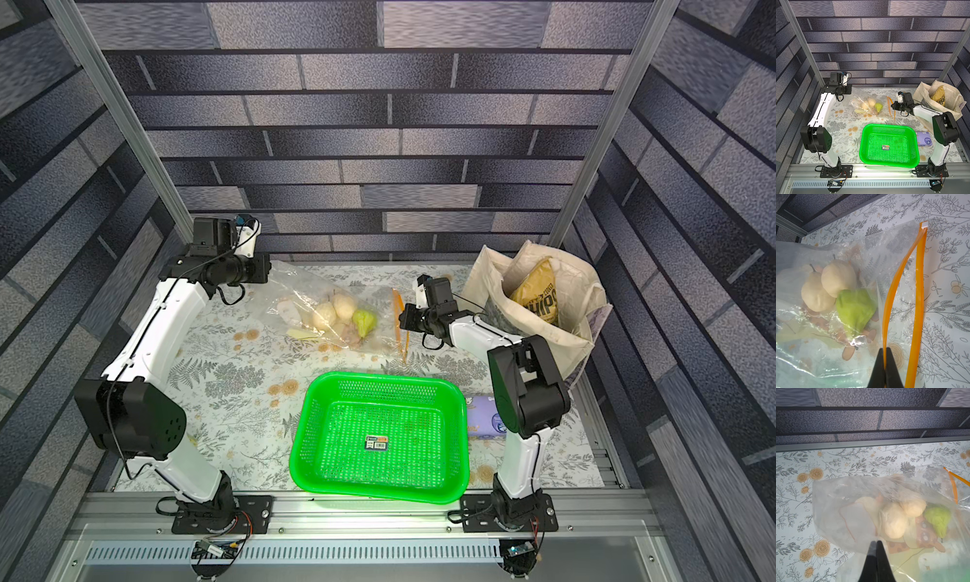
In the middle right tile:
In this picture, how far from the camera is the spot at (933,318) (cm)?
approx. 15.5 cm
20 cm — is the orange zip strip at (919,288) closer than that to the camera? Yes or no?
yes
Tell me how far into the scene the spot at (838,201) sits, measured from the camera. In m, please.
approx. 0.400 m
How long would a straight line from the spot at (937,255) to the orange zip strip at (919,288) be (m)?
approx. 0.058 m
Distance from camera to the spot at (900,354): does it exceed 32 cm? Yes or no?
no
